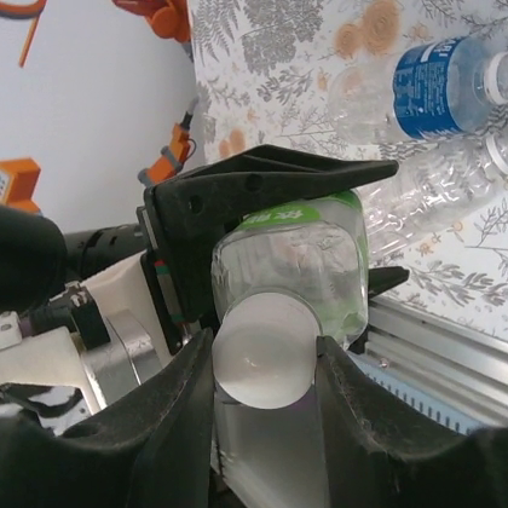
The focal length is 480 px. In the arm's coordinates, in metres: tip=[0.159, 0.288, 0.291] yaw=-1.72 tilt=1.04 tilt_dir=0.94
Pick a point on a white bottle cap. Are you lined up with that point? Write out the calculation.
White bottle cap: pixel (261, 352)
Going straight down, the gripper lands at: (267, 344)
Gap right in the image ≈ 0.007 m
Gap up in the image ≈ 0.004 m
Image right, in the arm's axes = (cos(yaw), sin(yaw)) = (cos(-1.72), sin(-1.72)) = (-0.149, -0.989)
Image up, in the arm's axes = (-sin(yaw), cos(yaw)) = (0.989, -0.149)
Move = gap right · image right + gap up · image up = 0.007 · (-0.149, -0.989) + 0.004 · (0.989, -0.149) = (0.003, -0.008) m
Goal = tip + move = (0.159, 0.288) + (0.003, -0.008) = (0.162, 0.280) m
Length of the move = √(0.003² + (-0.008)²) = 0.009 m
Lined up (within 0.02 m)? 0.009 < 0.02, so yes
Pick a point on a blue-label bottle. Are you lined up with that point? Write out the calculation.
Blue-label bottle: pixel (446, 86)
Going straight down, the gripper lands at: (267, 344)
Gap right in the image ≈ -0.113 m (measured in the arm's xy plane; from this camera angle, the point appears right of the landing spot)
Gap up in the image ≈ 0.062 m
Image right, in the arm's axes = (cos(yaw), sin(yaw)) = (cos(-1.72), sin(-1.72)) = (-0.149, -0.989)
Image up, in the arm's axes = (-sin(yaw), cos(yaw)) = (0.989, -0.149)
Move = gap right · image right + gap up · image up = -0.113 · (-0.149, -0.989) + 0.062 · (0.989, -0.149) = (0.078, 0.103) m
Goal = tip + move = (0.159, 0.288) + (0.078, 0.103) = (0.237, 0.391) m
Length of the move = √(0.078² + 0.103²) = 0.129 m
Lined up (within 0.02 m)? 0.129 ≥ 0.02, so no
